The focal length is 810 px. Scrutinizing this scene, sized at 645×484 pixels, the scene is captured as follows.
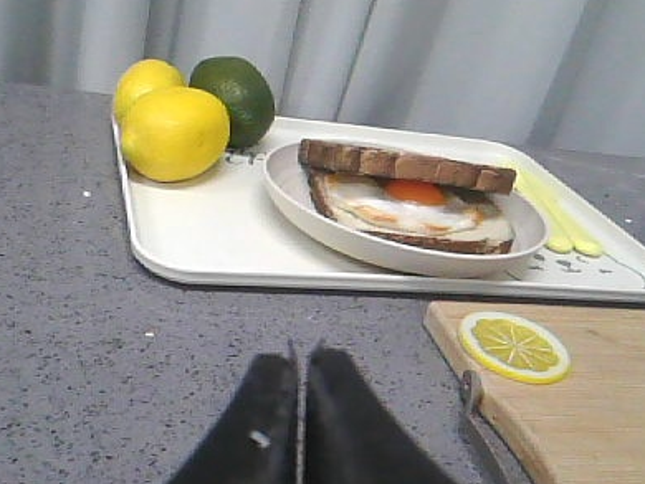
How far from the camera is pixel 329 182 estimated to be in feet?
1.769

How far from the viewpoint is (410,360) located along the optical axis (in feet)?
1.414

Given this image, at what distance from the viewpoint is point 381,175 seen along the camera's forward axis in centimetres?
52.5

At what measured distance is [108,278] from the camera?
0.436m

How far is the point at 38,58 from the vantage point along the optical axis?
70.8 centimetres

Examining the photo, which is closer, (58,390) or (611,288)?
(58,390)

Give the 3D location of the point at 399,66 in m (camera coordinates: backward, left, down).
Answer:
(-0.788, -0.075, -0.171)

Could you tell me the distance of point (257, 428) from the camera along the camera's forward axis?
97mm

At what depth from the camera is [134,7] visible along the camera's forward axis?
67.4cm

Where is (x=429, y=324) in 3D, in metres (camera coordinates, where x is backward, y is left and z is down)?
(-0.457, -0.060, 0.046)

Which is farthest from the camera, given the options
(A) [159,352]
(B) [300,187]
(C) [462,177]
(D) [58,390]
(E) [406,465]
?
(B) [300,187]

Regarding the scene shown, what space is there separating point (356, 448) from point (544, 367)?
13.60 inches

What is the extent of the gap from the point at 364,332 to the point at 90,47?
394 millimetres

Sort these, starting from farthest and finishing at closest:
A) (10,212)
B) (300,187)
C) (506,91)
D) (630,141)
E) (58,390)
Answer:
(630,141), (506,91), (300,187), (10,212), (58,390)

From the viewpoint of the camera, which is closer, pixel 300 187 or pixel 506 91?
pixel 300 187

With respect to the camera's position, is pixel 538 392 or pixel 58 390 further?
pixel 538 392

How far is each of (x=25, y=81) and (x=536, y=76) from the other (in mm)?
492

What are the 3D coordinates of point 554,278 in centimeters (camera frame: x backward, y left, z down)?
(-55.6, -15.7, 2.4)

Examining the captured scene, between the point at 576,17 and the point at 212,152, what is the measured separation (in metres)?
0.431

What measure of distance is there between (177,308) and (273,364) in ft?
1.034

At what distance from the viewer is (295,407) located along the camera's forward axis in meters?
0.110

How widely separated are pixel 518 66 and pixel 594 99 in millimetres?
102

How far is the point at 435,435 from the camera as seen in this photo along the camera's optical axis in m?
0.379
